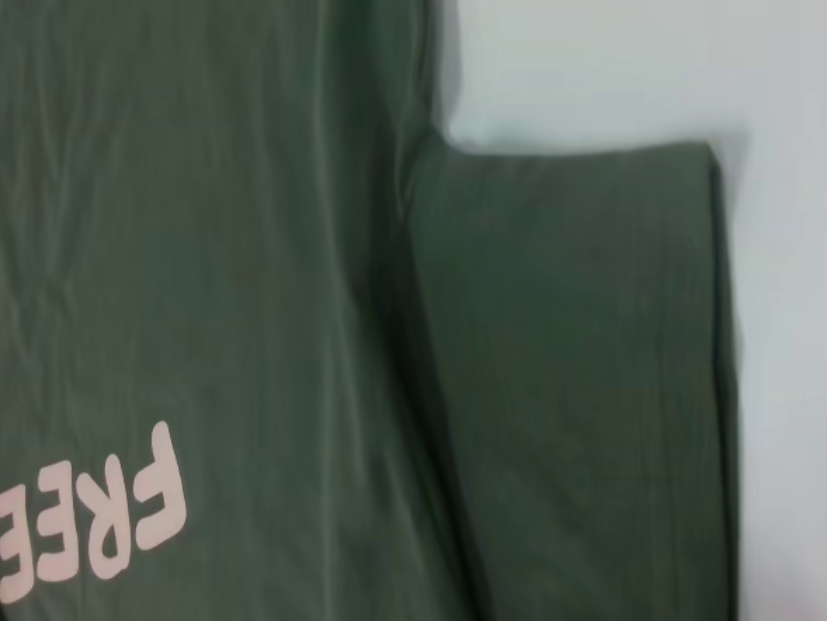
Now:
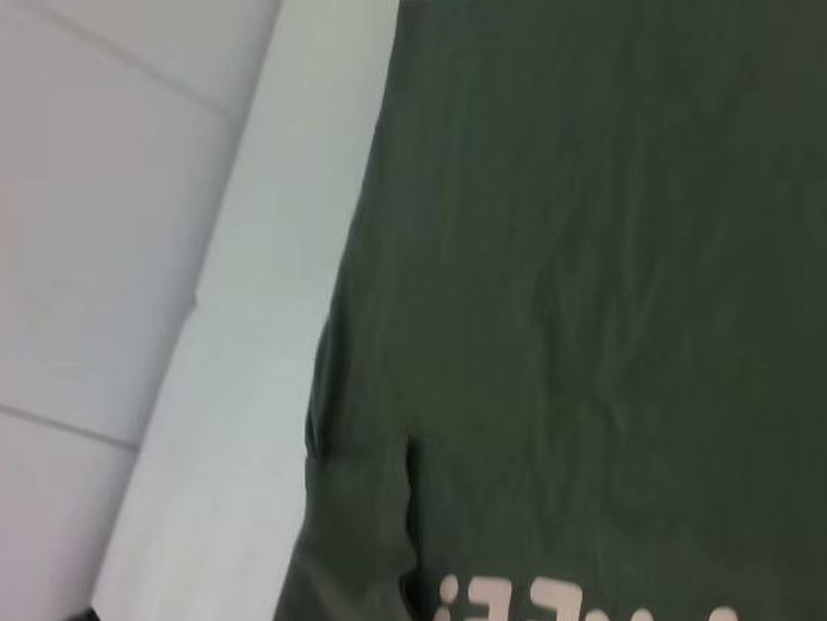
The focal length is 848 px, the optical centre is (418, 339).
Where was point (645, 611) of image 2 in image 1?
[112, 455]
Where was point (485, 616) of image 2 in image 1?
[11, 524]
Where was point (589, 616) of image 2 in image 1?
[77, 481]
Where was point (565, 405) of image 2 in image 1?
[30, 302]
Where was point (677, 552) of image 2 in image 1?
[124, 392]
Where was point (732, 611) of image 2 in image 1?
[164, 423]
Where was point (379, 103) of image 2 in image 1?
out of view
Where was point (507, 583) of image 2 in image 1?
[21, 487]
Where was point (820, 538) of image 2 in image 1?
[203, 330]
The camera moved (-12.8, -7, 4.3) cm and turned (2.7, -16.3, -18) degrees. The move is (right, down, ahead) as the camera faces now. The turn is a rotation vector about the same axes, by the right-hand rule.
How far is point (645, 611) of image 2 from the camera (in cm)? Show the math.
Match in image 1: (112, 455)
Lens distortion: small
Corrected for the turn = (112, 455) rotated by (-2.7, 16.3, 18) degrees = (336, 429)
Disparity in x = 336 − 645 = -309 px
Pixels from centre = 336 − 418 = -82 px
Depth = (focal length × move right − pixels from centre × move ahead) ÷ disparity = (848 × (-12.8) − (-82) × 4.3) ÷ (-309) = (-10854.4 − (-352.6)) ÷ (-309) = -10501.8 ÷ (-309) = 34.0 cm
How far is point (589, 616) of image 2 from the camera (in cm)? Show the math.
Match in image 1: (77, 481)
Lens distortion: small
Corrected for the turn = (77, 481) rotated by (-2.7, 16.3, 18) degrees = (299, 441)
Disparity in x = 299 − 589 = -290 px
Pixels from centre = 299 − 418 = -119 px
Depth = (focal length × move right − pixels from centre × move ahead) ÷ disparity = (848 × (-12.8) − (-119) × 4.3) ÷ (-290) = (-10854.4 − (-511.7)) ÷ (-290) = -10342.7 ÷ (-290) = 35.7 cm
